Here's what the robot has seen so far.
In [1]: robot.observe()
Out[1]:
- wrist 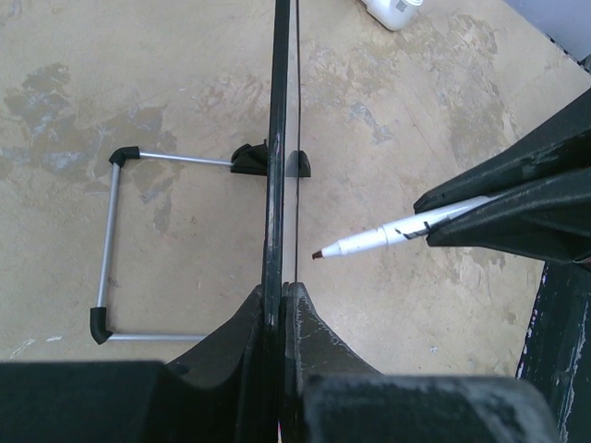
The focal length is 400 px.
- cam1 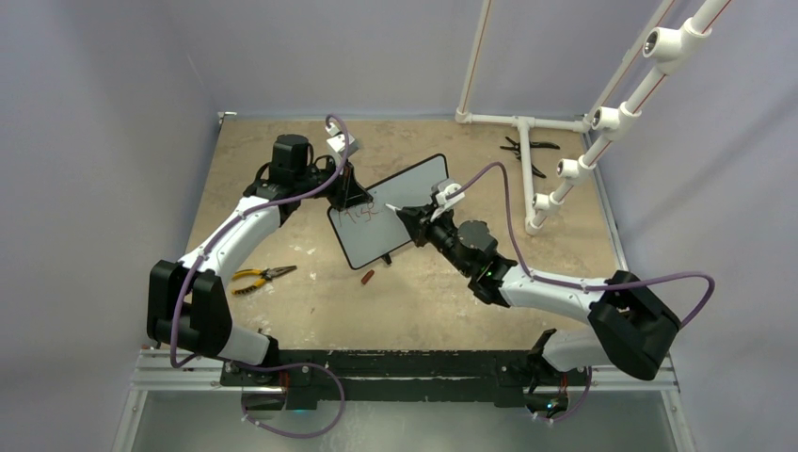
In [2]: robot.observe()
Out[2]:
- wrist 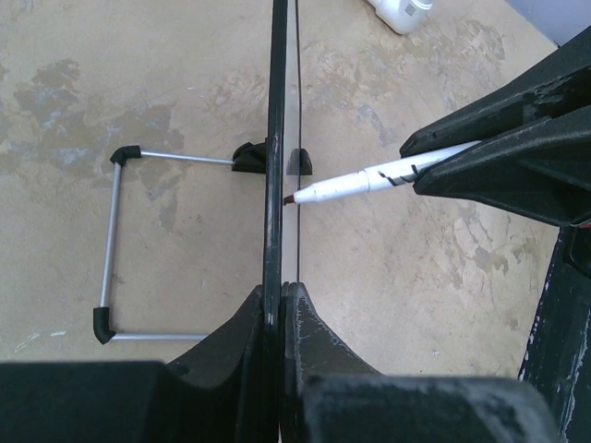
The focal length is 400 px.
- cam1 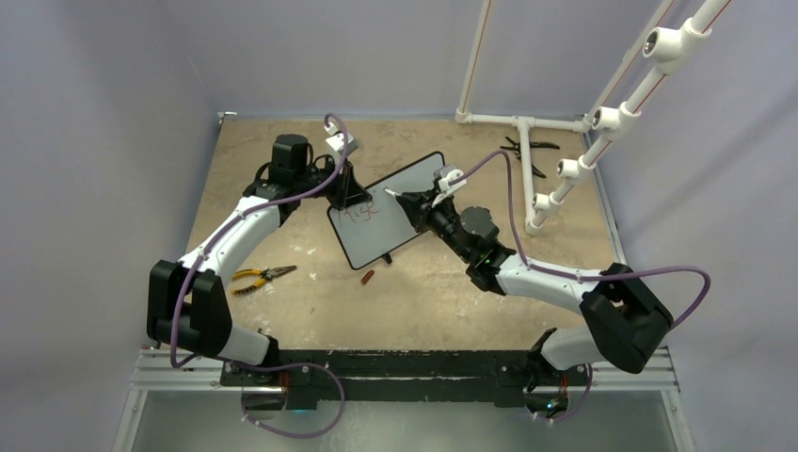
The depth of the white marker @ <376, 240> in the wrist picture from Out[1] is 17.3 centimetres.
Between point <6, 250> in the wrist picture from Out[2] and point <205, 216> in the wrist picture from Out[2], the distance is 14.4 centimetres.
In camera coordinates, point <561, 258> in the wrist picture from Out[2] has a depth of 46.4 centimetres.
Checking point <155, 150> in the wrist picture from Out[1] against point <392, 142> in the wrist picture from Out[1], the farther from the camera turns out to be point <392, 142> in the wrist picture from Out[1].
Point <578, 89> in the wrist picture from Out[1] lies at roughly 58.5 centimetres from the camera.
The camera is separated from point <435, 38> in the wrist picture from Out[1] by 51.1 centimetres.
